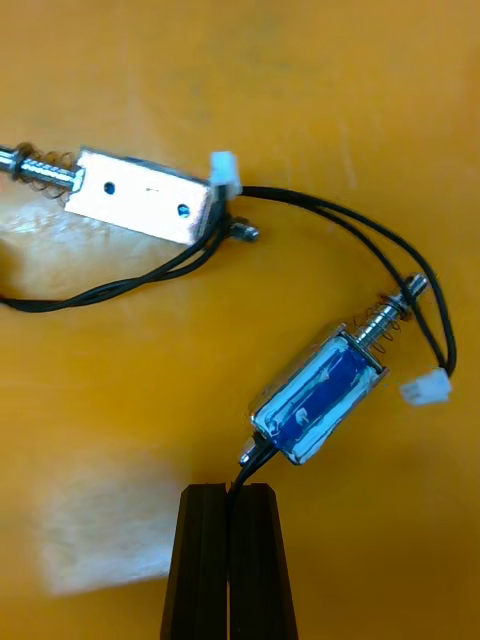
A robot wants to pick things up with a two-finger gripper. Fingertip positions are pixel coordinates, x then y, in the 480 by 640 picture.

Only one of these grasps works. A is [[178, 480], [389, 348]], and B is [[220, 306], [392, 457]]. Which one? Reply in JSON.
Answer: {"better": "B", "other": "blocked"}

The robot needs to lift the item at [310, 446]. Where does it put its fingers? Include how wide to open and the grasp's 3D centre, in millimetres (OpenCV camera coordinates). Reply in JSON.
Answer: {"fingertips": [[307, 313], [337, 452]], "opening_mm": 39, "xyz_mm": [24, 20, 101]}

